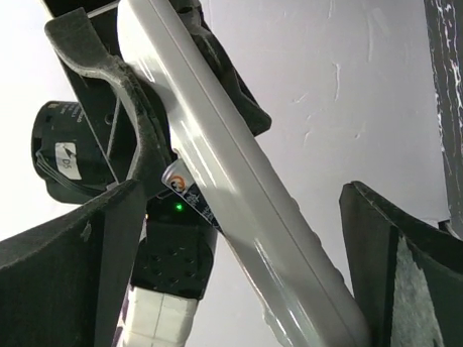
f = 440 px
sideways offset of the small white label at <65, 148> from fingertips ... 12.0 cm left
